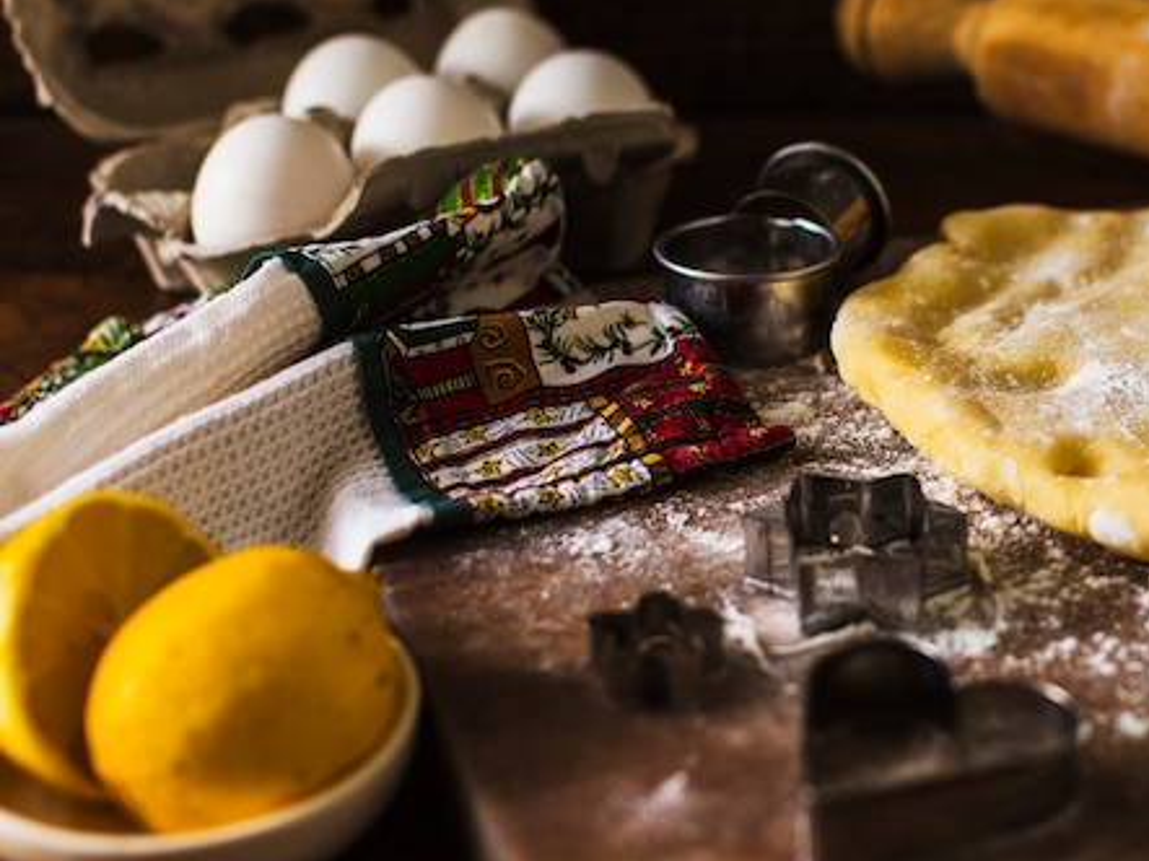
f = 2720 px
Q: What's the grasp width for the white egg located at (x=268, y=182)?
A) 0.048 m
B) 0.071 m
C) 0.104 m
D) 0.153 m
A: A) 0.048 m
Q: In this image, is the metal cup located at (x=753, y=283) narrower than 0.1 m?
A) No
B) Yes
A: B) Yes
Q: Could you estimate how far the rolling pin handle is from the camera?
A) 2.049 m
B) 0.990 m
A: B) 0.990 m
